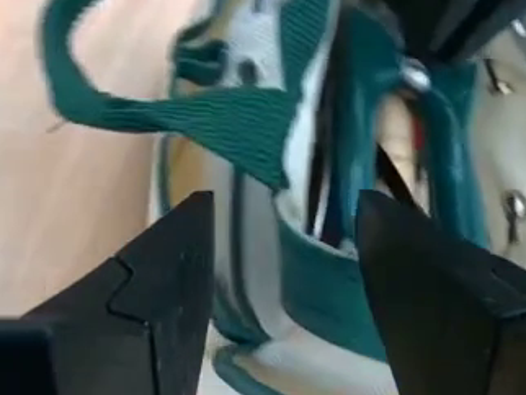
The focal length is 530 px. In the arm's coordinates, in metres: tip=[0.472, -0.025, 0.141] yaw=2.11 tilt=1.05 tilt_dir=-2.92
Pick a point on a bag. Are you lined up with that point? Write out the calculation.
Bag: pixel (291, 115)
Spot straight below the gripper: (281, 211)
Offset right in the image ≈ -0.001 m
Offset up in the image ≈ 0.019 m
Image right, in the arm's axes = (cos(yaw), sin(yaw)) = (cos(2.11), sin(2.11)) = (-0.513, 0.858)
Image up, in the arm's axes = (-sin(yaw), cos(yaw)) = (-0.858, -0.513)
Move = offset right * image right + offset up * image up = -0.001 * (-0.513, 0.858) + 0.019 * (-0.858, -0.513) = (-0.016, -0.011) m
Target = tip + move = (0.472, -0.025) + (-0.016, -0.011) = (0.456, -0.036) m
Length of the move = sqrt((-0.016)^2 + (-0.011)^2) = 0.019 m
Lined up (within 0.02 m)? 0.019 < 0.02, so yes
